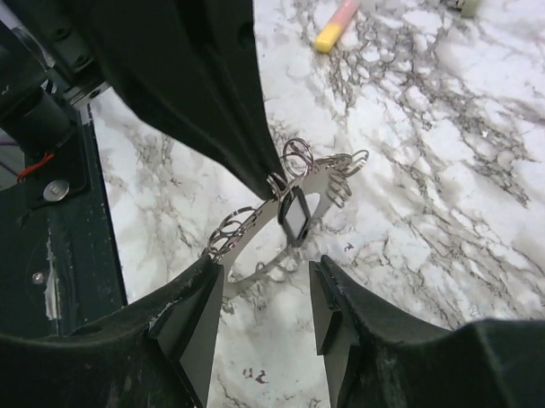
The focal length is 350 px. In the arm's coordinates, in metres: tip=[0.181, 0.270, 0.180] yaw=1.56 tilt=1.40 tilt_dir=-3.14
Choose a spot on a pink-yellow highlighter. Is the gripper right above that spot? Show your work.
Pink-yellow highlighter: at (341, 18)
Where the gripper would land: (293, 340)
Offset right in the image ~ 0.079 m
Offset up in the image ~ 0.402 m
Image right, in the arm's axes = (cos(yaw), sin(yaw)) = (cos(1.56), sin(1.56)) = (0.011, 1.000)
Image up, in the arm's axes = (-sin(yaw), cos(yaw)) = (-1.000, 0.011)
Move = offset right * image right + offset up * image up = 0.079 * (0.011, 1.000) + 0.402 * (-1.000, 0.011) = (-0.401, 0.083) m
Goal = tip + move = (0.181, 0.270) + (-0.401, 0.083) = (-0.220, 0.353) m
Length of the move = sqrt((-0.401)**2 + 0.083**2) = 0.409 m
Lined up (within 0.02 m)? 0.409 >= 0.02, so no
